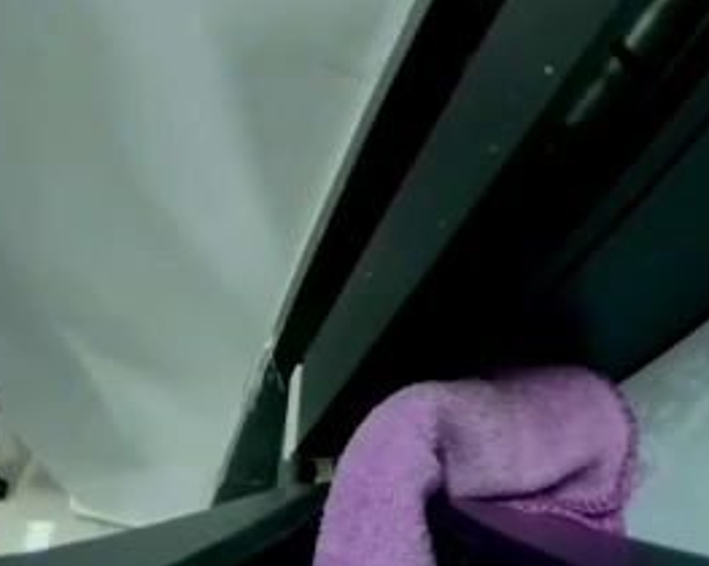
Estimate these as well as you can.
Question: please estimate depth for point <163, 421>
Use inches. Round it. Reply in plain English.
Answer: The depth of point <163, 421> is 13 in.

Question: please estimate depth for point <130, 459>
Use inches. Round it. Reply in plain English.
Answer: The depth of point <130, 459> is 16 in.

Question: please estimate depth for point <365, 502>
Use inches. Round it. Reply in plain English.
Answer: The depth of point <365, 502> is 3 in.

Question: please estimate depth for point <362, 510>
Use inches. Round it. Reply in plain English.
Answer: The depth of point <362, 510> is 3 in.

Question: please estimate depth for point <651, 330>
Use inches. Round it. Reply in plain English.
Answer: The depth of point <651, 330> is 4 in.

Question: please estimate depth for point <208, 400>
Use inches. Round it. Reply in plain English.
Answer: The depth of point <208, 400> is 12 in.

